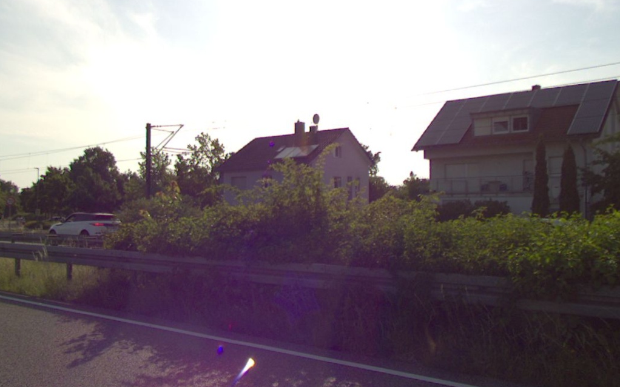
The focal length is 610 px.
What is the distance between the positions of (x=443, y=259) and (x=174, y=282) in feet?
13.5

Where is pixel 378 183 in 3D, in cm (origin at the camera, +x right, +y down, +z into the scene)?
(851, -119, 7791)

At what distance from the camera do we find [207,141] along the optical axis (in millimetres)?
75171

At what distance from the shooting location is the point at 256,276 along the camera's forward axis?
25.6 ft

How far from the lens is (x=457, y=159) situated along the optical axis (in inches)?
1739

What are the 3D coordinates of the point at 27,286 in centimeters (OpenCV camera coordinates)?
(-534, 171, 1096)

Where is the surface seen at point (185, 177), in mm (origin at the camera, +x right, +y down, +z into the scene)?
(-16219, -2056, 77580)

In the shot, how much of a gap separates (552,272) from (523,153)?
3707 cm

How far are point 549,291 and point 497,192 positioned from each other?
3701 cm

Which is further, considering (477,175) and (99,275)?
(477,175)

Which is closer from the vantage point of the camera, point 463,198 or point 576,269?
point 576,269

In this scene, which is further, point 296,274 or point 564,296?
point 296,274

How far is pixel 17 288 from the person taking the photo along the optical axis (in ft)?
35.0

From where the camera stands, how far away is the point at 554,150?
39.5m

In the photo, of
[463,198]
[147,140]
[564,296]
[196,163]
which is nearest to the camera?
[564,296]

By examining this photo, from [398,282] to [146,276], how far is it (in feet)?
17.1

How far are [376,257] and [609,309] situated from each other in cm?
228

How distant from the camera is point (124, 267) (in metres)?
9.38

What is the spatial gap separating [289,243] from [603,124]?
117ft

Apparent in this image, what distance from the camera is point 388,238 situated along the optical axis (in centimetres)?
718

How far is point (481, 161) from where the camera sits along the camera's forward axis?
4309 cm

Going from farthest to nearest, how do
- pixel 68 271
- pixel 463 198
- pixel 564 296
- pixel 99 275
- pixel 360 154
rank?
pixel 360 154 > pixel 463 198 > pixel 68 271 > pixel 99 275 > pixel 564 296

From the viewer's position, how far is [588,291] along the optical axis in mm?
5487
